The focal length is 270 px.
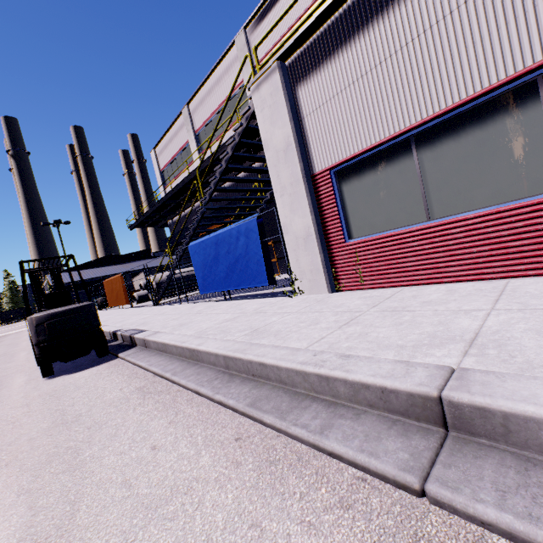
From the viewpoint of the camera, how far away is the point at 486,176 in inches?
152

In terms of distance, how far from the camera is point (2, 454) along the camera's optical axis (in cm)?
249

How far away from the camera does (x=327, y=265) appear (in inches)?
230

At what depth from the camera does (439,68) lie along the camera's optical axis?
3.90m

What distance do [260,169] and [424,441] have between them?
29.6ft

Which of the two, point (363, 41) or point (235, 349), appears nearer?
point (235, 349)

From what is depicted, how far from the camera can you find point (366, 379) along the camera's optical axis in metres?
1.76

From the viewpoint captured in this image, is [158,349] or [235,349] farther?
[158,349]

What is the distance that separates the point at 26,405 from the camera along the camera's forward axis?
12.2ft

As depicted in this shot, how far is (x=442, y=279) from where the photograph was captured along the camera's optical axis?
4.40m

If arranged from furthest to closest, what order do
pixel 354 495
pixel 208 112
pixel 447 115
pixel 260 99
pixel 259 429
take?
pixel 208 112
pixel 260 99
pixel 447 115
pixel 259 429
pixel 354 495

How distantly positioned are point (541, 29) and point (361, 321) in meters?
4.00

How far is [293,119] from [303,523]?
623 centimetres

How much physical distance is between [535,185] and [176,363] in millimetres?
5315

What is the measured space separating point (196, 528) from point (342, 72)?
20.5ft

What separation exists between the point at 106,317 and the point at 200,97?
17937mm

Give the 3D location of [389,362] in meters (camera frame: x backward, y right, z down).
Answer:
(-1.89, 0.82, 0.64)

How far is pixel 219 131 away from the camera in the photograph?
808 inches

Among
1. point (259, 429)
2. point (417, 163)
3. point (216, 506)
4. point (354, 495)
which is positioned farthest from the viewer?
point (417, 163)

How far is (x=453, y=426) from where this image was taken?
56.0 inches

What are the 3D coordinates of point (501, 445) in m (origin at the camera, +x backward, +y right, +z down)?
(-1.28, 1.09, 0.82)

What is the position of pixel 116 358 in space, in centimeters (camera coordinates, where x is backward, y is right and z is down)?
(-521, -297, 167)
